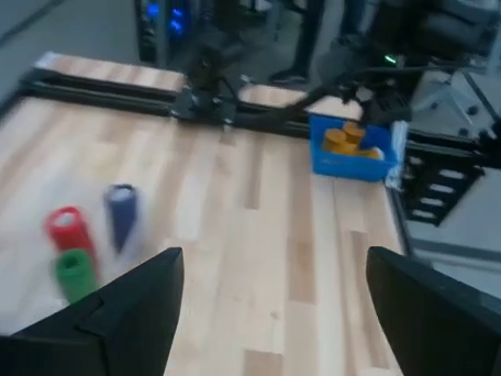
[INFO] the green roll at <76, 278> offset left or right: Left: 18.2 cm
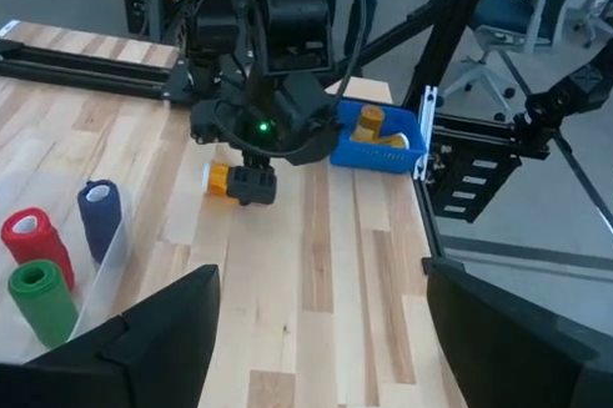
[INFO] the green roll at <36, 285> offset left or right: Left: 22.0 cm
